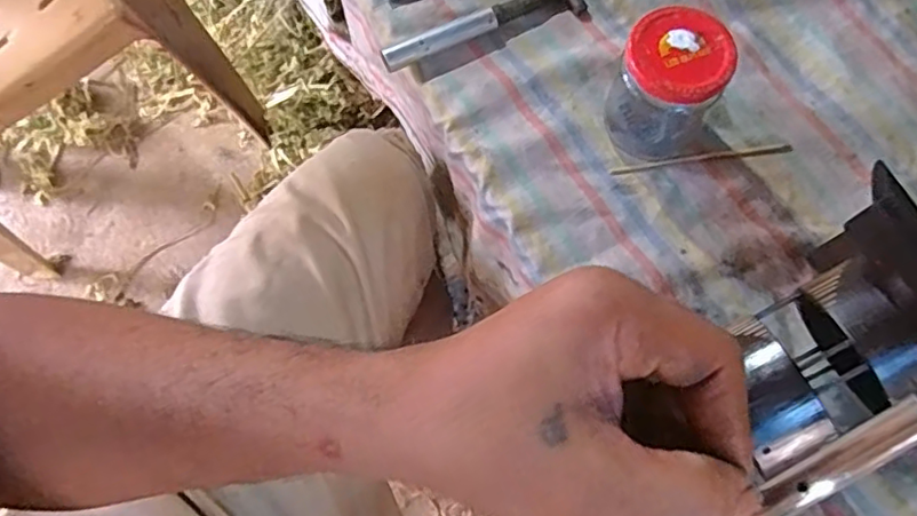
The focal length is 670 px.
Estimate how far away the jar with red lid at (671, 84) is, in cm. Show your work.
Edges: (702, 10), (628, 159)
Real span ≈ 10.9 cm
Span in pixels = √((702 - 628)² + (159 - 10)²) = 166 px
Depth = focal length × real span / span in pixels = 670 × 10.9 / 166 = 44.0 cm
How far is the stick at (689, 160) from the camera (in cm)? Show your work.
Edges: (609, 172), (792, 145)
Real span ≈ 13.1 cm
Span in pixels = √((792 - 609)² + (172 - 145)²) = 185 px
Depth = focal length × real span / span in pixels = 670 × 13.1 / 185 = 47.4 cm
